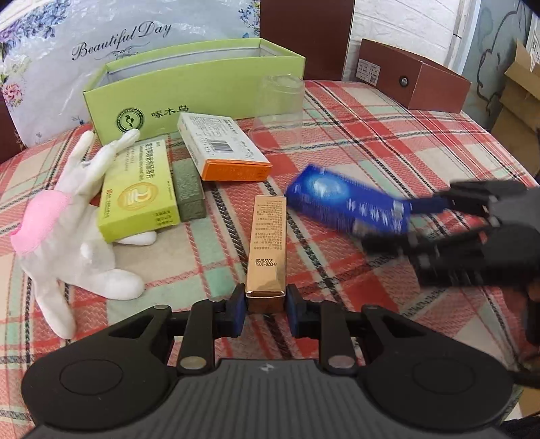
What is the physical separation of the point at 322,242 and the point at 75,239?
217 mm

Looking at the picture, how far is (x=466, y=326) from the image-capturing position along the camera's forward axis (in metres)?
0.16

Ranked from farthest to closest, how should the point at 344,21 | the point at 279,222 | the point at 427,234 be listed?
the point at 344,21
the point at 427,234
the point at 279,222

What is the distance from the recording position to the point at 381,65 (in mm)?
424

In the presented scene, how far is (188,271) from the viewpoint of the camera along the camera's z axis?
17.9 cm

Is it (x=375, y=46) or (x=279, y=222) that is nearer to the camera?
(x=279, y=222)

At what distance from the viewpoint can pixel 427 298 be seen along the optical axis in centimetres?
17.5

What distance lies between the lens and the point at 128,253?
0.603 feet

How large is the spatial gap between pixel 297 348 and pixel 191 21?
0.47m

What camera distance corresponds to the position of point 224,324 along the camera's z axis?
9.6 centimetres

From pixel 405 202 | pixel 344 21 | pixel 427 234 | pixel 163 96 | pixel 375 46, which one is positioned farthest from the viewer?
pixel 375 46

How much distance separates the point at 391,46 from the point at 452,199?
1.861 ft

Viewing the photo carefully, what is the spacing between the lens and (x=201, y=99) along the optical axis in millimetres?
272

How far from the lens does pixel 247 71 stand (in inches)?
10.36

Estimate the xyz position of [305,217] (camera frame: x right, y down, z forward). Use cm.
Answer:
(3.5, -1.0, 22.0)

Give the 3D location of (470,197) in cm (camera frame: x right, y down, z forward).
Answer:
(16.9, -2.6, 15.7)

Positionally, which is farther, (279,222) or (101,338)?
(279,222)

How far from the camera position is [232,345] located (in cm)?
14.6

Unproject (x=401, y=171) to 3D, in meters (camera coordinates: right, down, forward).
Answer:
(0.174, -0.075, 0.286)

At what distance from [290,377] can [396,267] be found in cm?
17.3

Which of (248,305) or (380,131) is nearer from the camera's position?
(248,305)

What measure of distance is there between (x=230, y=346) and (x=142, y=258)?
0.10 m

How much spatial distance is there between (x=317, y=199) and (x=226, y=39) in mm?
355
